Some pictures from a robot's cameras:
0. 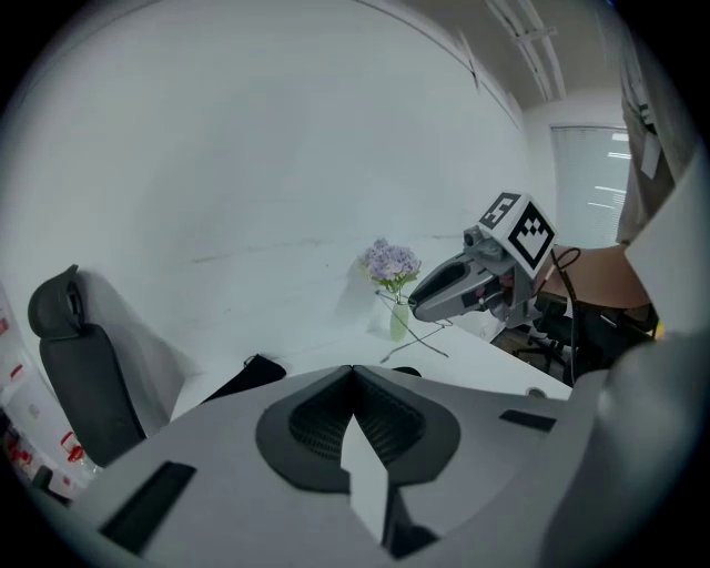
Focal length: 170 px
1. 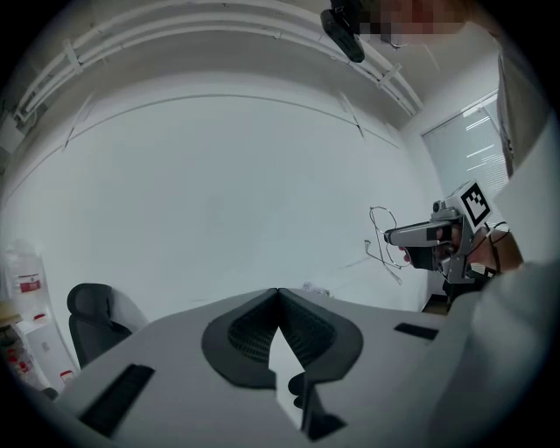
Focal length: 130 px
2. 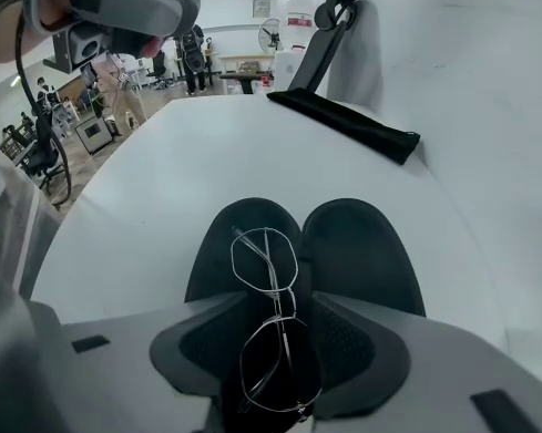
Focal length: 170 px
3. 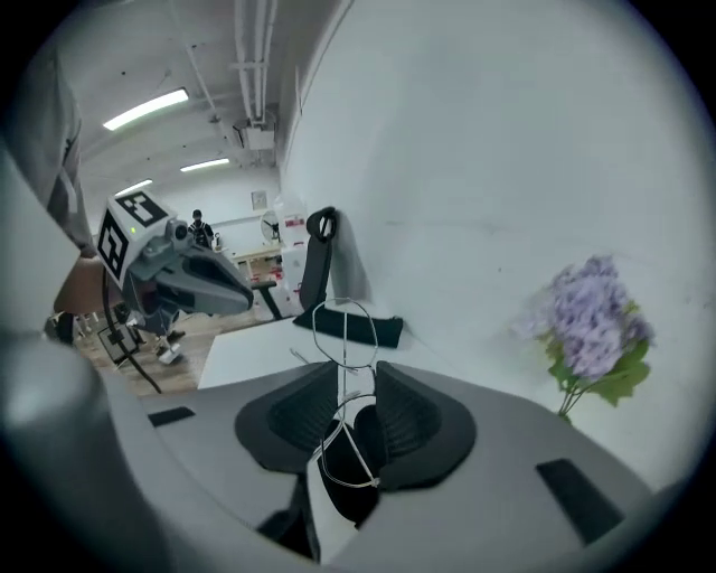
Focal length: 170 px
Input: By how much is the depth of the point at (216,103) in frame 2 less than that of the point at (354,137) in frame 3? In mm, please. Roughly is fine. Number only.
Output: 138
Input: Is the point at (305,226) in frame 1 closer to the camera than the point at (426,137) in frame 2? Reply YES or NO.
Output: NO.
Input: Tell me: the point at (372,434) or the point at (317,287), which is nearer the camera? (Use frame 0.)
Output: point at (372,434)
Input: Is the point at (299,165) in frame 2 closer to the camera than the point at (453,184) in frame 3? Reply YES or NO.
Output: YES.
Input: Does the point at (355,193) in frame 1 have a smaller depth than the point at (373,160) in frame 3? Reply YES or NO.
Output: NO.
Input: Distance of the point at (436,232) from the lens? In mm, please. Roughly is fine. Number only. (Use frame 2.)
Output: 165
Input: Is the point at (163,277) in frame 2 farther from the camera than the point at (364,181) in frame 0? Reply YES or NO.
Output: NO.
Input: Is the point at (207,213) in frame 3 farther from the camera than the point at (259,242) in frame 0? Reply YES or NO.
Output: YES.
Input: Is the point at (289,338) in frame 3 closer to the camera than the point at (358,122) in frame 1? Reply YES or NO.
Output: YES.
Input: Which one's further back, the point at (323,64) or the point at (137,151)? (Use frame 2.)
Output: point at (323,64)
